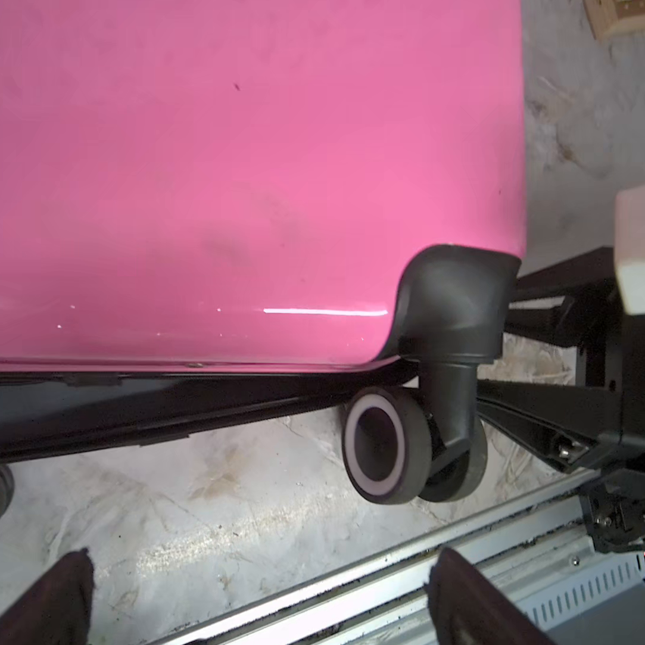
Along the gripper's pointing direction, would the pink suitcase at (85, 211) lie beyond a 5 centimetres advance?
yes
How far does the pink suitcase sit to either side of the jaws?
5.9 centimetres to the left
Please tell me how far I should go up or down in the gripper's frame to center on the pink suitcase.
6.4 centimetres up
